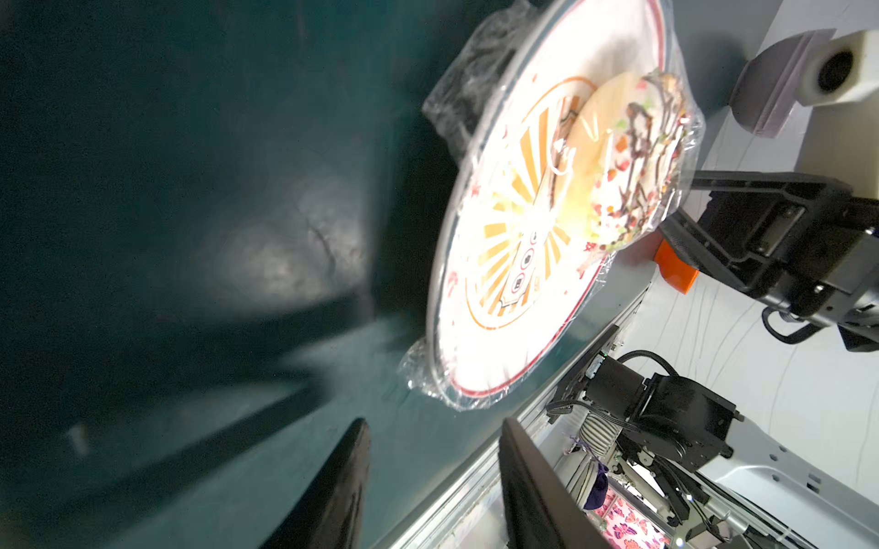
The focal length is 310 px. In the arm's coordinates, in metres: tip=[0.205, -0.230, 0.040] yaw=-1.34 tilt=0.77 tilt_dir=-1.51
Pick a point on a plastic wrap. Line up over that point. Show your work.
Plastic wrap: at (578, 161)
Spot straight below the gripper: (377, 377)
Offset right in the picture ≈ 0.083 m
Offset up in the picture ≈ 0.062 m
Picture right, in the arm's axes = (cos(yaw), sin(yaw)) = (cos(-1.34), sin(-1.34)) = (0.229, -0.973)
Picture up, in the arm's axes = (-sin(yaw), cos(yaw)) = (0.973, 0.229)
Move = offset right * picture right + offset up * picture up = 0.083 * (0.229, -0.973) + 0.062 * (0.973, 0.229) = (0.079, -0.067) m
New position = tip + move = (0.205, -0.230) + (0.079, -0.067) = (0.284, -0.297) m
Distance to move = sqrt(0.079^2 + (-0.067)^2) = 0.104 m
Lined up before the move (within 0.02 m)? 0.104 >= 0.02, so no
